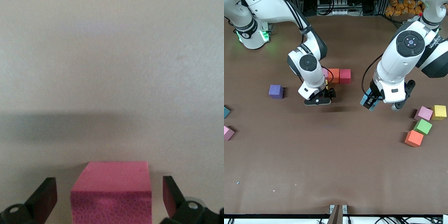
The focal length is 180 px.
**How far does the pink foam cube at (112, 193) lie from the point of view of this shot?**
12.6 centimeters.

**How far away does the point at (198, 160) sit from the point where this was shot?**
17.6 centimeters.

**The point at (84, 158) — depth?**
19.2 centimeters.

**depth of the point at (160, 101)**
17.7 centimeters.

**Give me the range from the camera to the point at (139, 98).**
17.9 centimeters.

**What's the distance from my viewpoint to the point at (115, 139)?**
18.6 centimeters.

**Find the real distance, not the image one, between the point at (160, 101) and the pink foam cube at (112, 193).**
9.7 centimeters.

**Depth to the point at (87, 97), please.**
18.7 centimeters.

